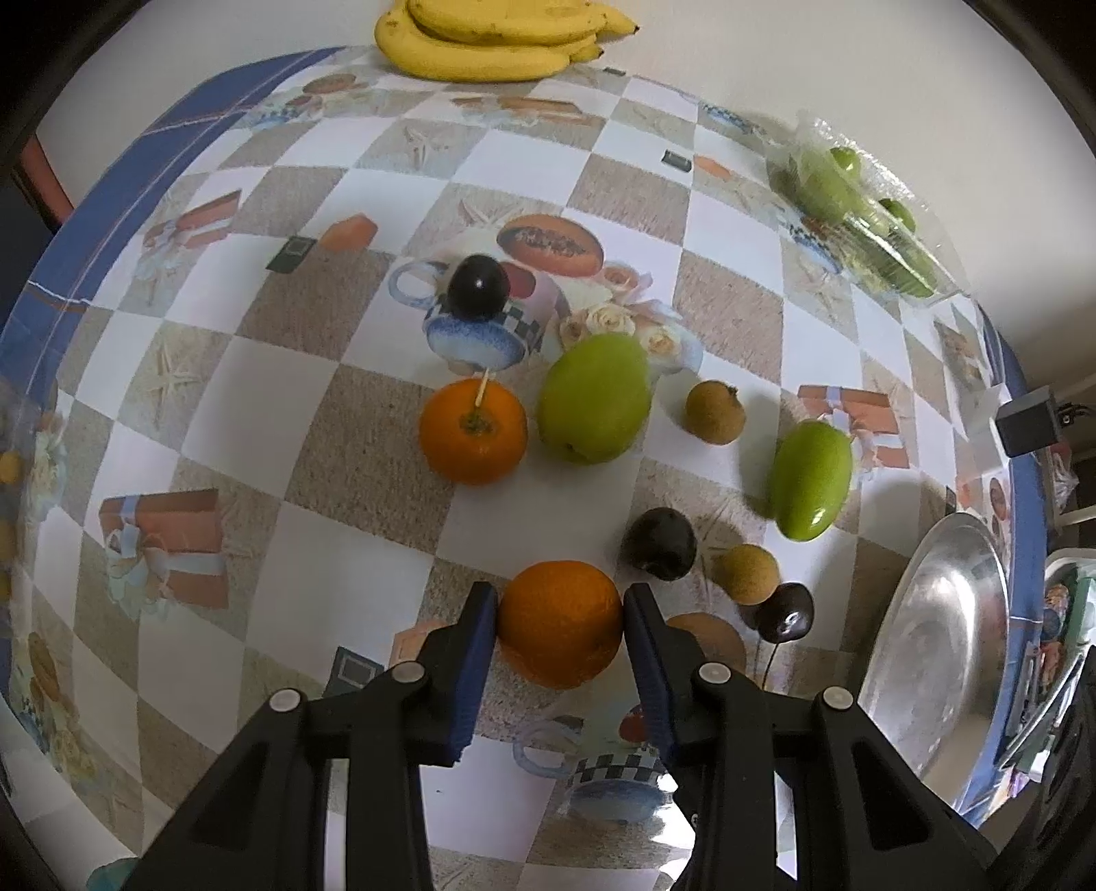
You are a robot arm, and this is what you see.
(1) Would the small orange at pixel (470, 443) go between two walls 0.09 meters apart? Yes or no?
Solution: yes
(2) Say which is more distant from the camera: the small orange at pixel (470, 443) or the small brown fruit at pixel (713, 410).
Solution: I think the small brown fruit.
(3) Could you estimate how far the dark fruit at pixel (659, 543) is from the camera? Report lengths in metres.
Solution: Approximately 0.141 meters.
